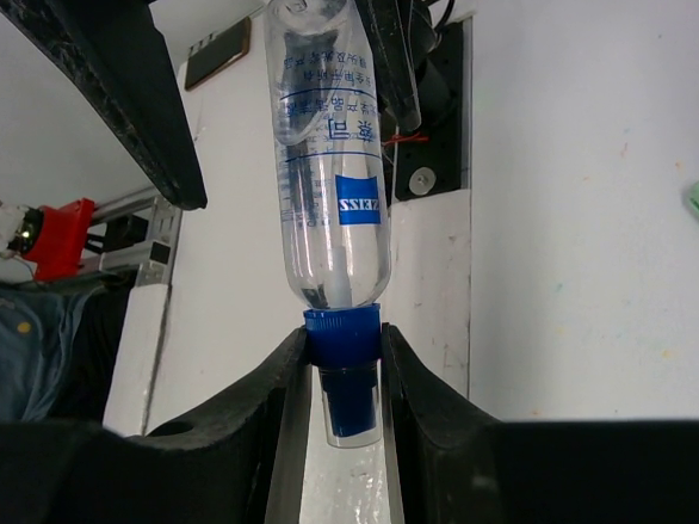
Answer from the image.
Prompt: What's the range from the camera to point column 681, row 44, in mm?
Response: Approx. 358 mm.

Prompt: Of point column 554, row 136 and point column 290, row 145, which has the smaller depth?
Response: Point column 290, row 145.

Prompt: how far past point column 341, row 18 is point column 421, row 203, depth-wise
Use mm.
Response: Approx. 341 mm.

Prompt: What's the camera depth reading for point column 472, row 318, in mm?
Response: Approx. 402 mm.

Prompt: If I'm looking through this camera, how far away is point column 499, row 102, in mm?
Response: Approx. 449 mm.

